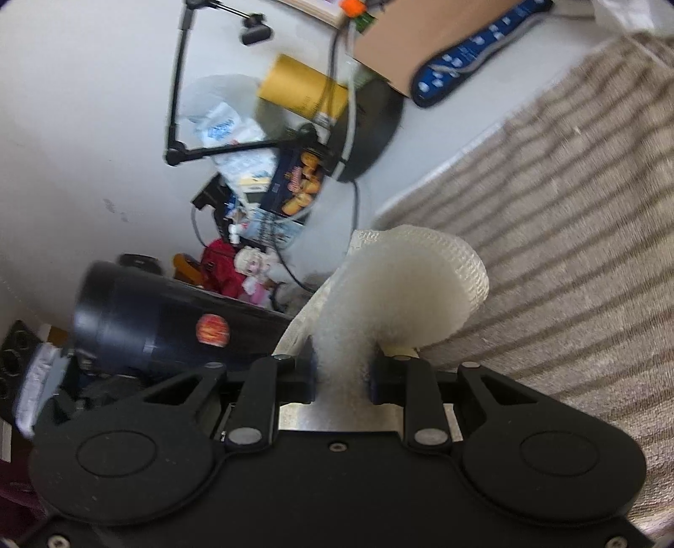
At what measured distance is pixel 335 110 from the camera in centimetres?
44.2

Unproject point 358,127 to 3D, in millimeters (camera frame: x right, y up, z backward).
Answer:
(28, 178, -361)

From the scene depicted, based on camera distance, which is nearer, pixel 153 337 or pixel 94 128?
pixel 153 337

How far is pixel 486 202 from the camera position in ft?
0.628

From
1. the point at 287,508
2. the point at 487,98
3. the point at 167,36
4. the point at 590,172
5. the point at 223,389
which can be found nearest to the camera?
the point at 287,508

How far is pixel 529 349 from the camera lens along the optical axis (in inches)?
5.38

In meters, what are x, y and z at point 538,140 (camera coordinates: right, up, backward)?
(0.132, 0.085, -0.160)

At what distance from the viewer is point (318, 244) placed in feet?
1.375

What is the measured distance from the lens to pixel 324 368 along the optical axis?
0.100 metres

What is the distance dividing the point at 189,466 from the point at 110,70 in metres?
0.708

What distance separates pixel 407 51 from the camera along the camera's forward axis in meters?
0.270

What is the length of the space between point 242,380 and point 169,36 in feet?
1.936

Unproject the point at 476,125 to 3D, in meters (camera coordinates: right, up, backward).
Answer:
(0.117, 0.121, -0.222)

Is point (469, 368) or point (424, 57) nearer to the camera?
point (469, 368)

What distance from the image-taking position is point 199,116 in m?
0.370

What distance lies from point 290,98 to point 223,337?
16.08 inches

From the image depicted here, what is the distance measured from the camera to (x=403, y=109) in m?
0.330

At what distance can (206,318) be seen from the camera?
142 mm

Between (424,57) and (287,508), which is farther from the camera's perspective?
(424,57)

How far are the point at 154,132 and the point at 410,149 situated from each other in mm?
581

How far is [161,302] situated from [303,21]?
48.0 centimetres

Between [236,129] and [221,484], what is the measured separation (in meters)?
0.431

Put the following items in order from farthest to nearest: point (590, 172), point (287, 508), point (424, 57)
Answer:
point (424, 57)
point (590, 172)
point (287, 508)
